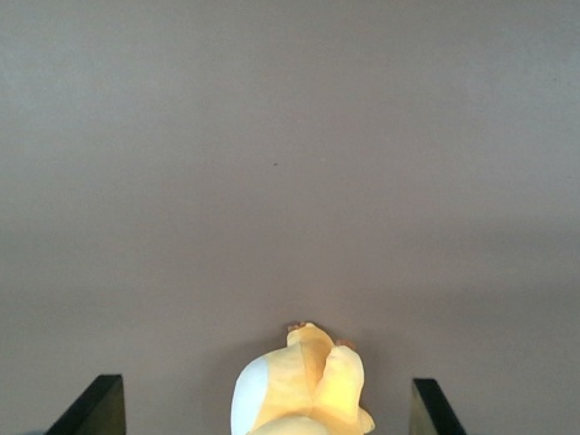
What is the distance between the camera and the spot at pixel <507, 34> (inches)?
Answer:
Approximately 19.5 in
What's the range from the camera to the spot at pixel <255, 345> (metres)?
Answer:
Approximately 0.560 m
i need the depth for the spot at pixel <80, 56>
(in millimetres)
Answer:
Approximately 520 mm
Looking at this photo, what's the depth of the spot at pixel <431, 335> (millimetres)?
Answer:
Approximately 543 mm
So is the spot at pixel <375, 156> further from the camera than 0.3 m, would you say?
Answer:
Yes
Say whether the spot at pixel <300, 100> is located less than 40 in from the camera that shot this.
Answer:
Yes
